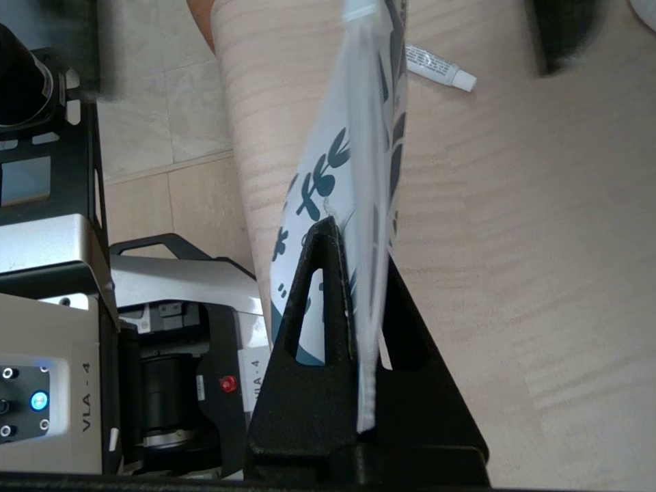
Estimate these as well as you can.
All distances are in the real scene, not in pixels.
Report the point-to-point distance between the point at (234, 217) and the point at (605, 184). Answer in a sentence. The distance is about 102.9 cm.
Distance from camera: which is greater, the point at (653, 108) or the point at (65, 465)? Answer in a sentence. The point at (65, 465) is further.
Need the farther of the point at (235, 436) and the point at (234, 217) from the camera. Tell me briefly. Looks like the point at (234, 217).
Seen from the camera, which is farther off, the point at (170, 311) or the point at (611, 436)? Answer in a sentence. The point at (170, 311) is farther.
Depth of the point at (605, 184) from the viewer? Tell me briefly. Roughly 26.3 cm from the viewpoint.
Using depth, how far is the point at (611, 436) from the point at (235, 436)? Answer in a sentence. They're about 65.0 cm apart.
